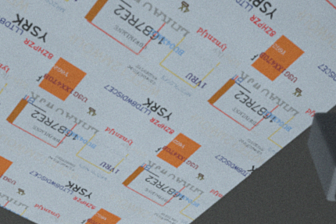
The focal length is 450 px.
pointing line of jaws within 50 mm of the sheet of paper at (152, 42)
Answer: Yes
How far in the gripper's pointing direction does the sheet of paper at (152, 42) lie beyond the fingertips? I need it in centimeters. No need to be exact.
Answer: Around 10 cm
